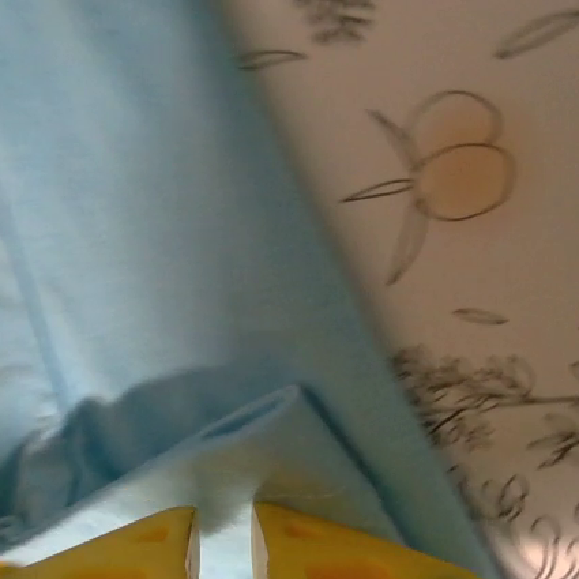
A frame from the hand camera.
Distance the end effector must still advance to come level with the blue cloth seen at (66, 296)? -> About 0.033 m, forward only.
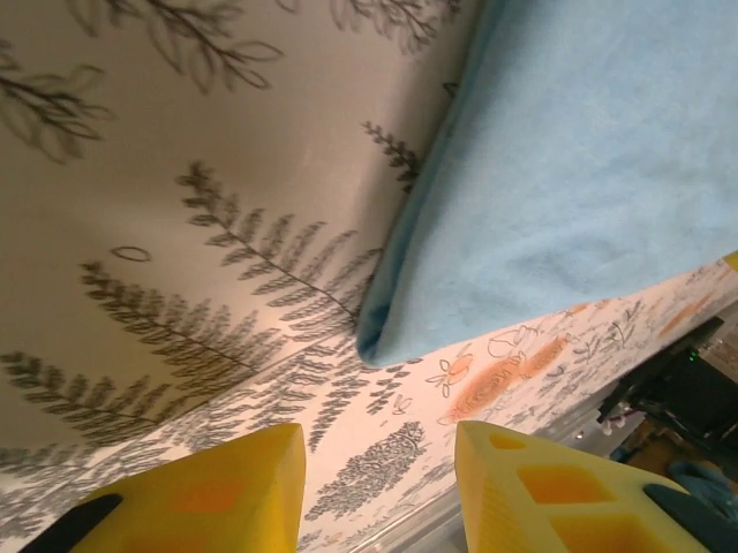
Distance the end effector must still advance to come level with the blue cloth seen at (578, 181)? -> About 0.036 m, forward only.
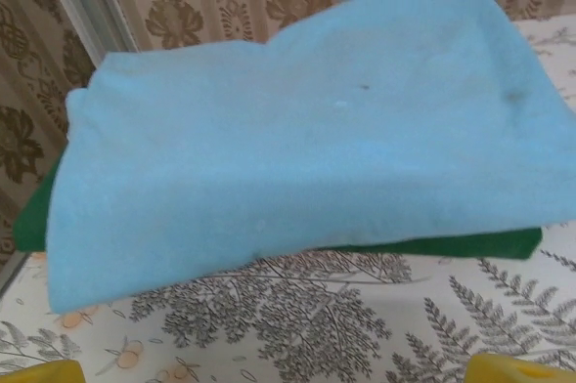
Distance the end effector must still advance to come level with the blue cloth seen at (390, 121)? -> About 0.113 m, forward only.
